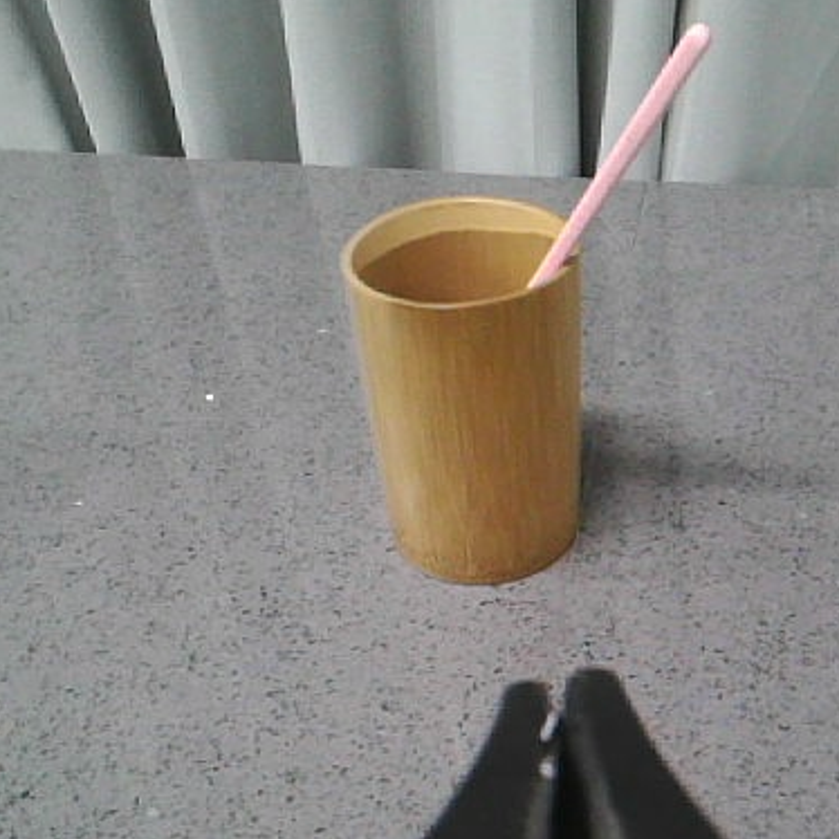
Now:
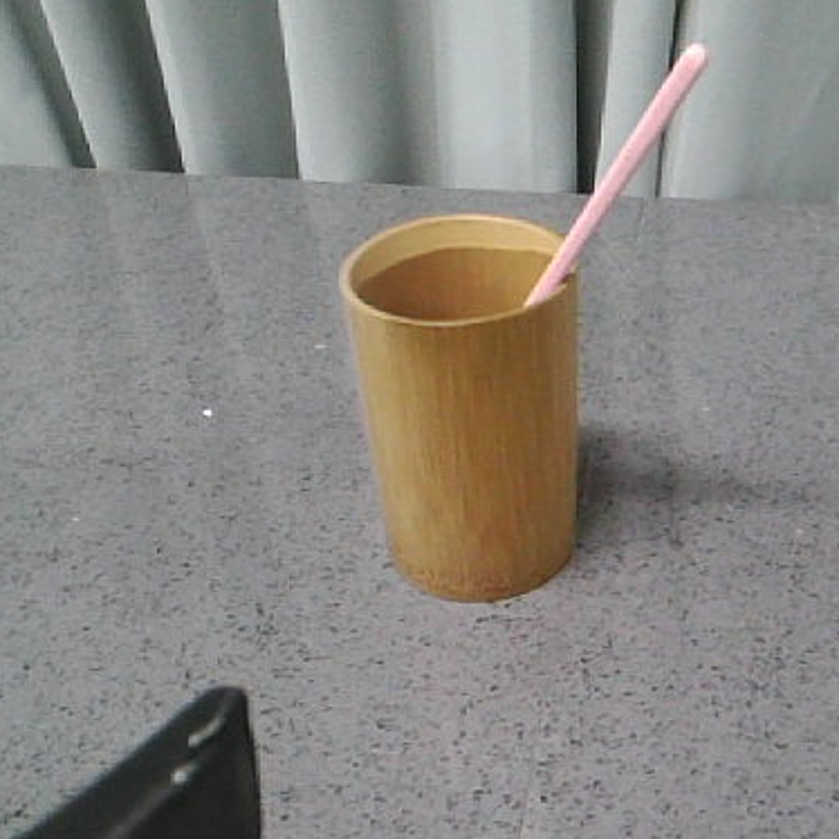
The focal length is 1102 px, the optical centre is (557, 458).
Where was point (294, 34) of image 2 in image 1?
[295, 18]
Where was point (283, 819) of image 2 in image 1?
[289, 801]
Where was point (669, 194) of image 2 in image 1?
[671, 178]
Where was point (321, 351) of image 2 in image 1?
[324, 335]
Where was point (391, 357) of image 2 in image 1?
[393, 340]
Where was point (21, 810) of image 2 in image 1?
[28, 792]
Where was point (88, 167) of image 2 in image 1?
[89, 151]
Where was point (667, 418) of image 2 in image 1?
[670, 402]
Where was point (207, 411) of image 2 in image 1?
[209, 395]
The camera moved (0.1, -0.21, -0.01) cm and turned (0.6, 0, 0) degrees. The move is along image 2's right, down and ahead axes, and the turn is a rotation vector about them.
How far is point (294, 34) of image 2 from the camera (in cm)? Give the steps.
Same point in image 1: (295, 18)
Lens distortion: small
With the camera's turn undone = (295, 18) rotated by (-0.6, 0, 0) degrees = (296, 31)
Disparity in y = 31 - 34 = -3 px, too small to triangulate
Depth: about 69.0 cm
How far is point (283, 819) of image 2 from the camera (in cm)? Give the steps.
Same point in image 1: (289, 801)
Lens distortion: small
With the camera's turn undone = (289, 801) rotated by (-0.6, 0, 0) degrees = (288, 814)
Disparity in x = 288 - 283 = 5 px, too small to triangulate
Depth: about 36.0 cm
